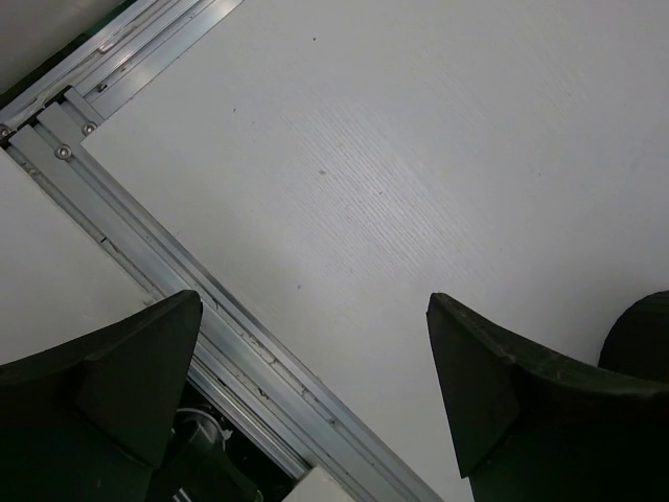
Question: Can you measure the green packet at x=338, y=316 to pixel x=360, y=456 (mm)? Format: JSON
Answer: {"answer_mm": null}

